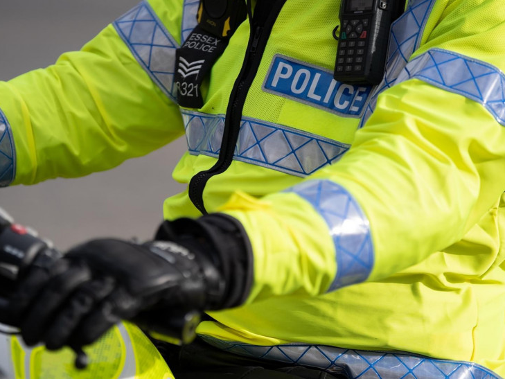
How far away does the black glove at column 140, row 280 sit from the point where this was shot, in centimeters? 135.8 centimeters, roughly.
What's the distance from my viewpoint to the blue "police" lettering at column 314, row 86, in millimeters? Depth: 1810 millimeters.
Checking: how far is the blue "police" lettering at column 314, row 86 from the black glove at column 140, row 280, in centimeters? It's about 52.3 centimeters.
